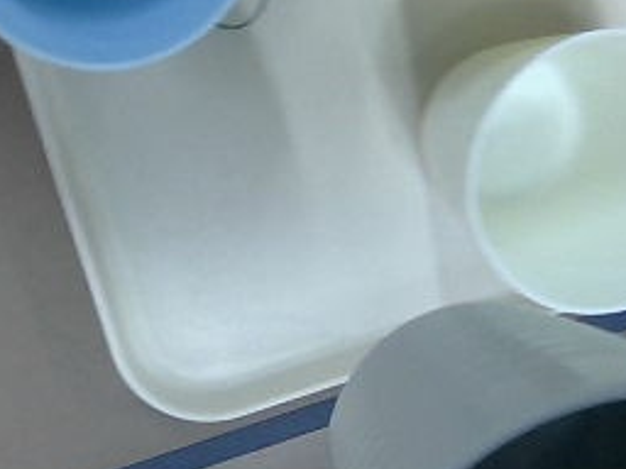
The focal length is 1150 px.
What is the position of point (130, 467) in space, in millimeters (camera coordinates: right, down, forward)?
(-63, 81, 395)

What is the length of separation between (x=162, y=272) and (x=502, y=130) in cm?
11.8

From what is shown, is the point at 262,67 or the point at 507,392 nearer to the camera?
the point at 507,392

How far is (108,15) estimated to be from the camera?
31.8 cm

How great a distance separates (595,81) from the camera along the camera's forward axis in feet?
1.147

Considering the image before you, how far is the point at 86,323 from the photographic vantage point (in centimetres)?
37.8

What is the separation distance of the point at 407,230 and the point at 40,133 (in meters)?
0.125

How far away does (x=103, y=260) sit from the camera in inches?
14.48

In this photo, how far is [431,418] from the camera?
168 mm

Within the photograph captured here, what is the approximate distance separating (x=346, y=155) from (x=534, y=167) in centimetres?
6.0

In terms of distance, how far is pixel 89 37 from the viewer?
0.965 ft

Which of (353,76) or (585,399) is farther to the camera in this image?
(353,76)

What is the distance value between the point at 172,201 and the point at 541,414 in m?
0.229

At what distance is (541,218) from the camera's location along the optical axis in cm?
36.1

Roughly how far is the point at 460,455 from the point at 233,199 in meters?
0.229

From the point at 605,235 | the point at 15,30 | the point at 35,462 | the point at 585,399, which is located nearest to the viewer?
the point at 585,399

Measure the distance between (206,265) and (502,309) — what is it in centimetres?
18.0

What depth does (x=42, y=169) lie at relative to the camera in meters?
0.359

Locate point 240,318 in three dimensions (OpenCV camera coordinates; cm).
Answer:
(-2.4, 2.8, 38.4)

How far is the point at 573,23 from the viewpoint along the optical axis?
0.375 meters

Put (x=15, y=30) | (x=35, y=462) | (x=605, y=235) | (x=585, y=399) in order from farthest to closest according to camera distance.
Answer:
(x=35, y=462) > (x=605, y=235) > (x=15, y=30) > (x=585, y=399)

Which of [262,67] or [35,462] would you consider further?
[35,462]

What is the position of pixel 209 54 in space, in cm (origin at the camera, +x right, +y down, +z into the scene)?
(-3.2, -5.6, 35.4)
